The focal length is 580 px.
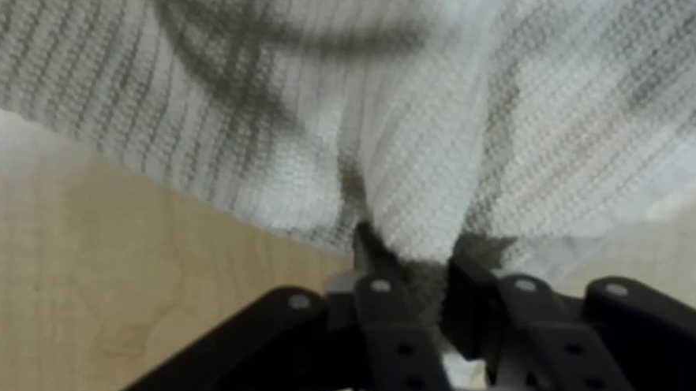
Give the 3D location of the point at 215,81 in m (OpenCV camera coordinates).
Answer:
(-0.037, -0.031, 0.157)

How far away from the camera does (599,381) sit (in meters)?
0.093

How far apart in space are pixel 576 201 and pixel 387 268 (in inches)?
2.31

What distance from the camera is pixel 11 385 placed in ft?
0.601

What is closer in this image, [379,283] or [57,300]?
[379,283]

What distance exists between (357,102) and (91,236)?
91 mm

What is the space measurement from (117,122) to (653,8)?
0.144m

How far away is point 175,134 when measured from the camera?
15.8cm

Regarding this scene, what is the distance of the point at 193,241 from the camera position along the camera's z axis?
0.176m

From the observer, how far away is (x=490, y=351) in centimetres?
11.9

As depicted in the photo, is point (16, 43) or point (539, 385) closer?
point (539, 385)

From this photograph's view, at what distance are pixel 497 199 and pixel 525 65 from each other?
36mm

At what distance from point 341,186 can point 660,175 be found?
86mm

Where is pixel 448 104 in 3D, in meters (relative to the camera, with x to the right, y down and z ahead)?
(0.025, -0.023, 0.148)

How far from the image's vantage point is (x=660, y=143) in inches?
6.37

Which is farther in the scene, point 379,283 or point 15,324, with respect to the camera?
point 15,324

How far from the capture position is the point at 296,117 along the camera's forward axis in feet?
0.523

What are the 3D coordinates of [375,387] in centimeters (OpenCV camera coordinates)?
(0.4, 3.0, 9.0)

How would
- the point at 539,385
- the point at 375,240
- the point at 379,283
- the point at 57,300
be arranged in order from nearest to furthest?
1. the point at 539,385
2. the point at 379,283
3. the point at 375,240
4. the point at 57,300

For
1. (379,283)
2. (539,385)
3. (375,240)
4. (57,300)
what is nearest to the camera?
(539,385)

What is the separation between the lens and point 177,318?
0.181 meters

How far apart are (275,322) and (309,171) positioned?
0.059 metres

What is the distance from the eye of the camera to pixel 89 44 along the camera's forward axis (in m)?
0.150
